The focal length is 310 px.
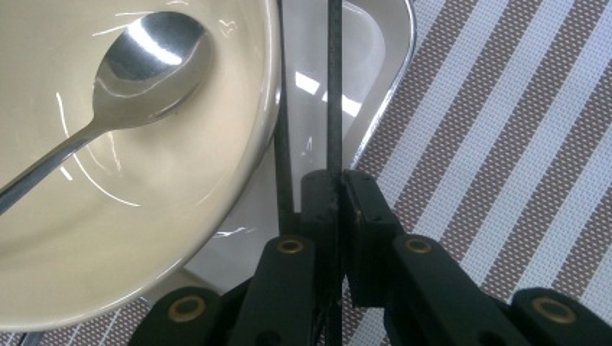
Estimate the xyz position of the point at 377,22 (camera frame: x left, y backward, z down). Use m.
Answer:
(-0.030, -0.130, -0.063)

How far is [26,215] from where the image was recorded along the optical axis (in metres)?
0.106

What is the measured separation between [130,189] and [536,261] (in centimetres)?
16.5

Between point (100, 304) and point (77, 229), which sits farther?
point (77, 229)

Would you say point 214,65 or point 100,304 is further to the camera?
point 214,65

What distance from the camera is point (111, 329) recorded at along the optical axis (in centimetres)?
13.8

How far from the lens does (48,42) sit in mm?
113

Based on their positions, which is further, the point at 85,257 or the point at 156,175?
the point at 156,175

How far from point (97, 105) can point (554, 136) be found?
0.173 m

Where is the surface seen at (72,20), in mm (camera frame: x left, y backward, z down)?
(85, -113, -55)

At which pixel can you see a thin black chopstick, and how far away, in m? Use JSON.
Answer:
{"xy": [334, 87], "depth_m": 0.100}

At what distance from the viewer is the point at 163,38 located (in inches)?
4.44

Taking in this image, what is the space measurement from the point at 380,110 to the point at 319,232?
0.071 metres

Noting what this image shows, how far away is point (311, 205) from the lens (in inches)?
3.22

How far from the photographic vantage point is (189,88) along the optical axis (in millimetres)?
114

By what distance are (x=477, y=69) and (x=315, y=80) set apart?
0.067 metres

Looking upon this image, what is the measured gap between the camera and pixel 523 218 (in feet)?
0.411

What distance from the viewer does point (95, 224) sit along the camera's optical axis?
0.115m
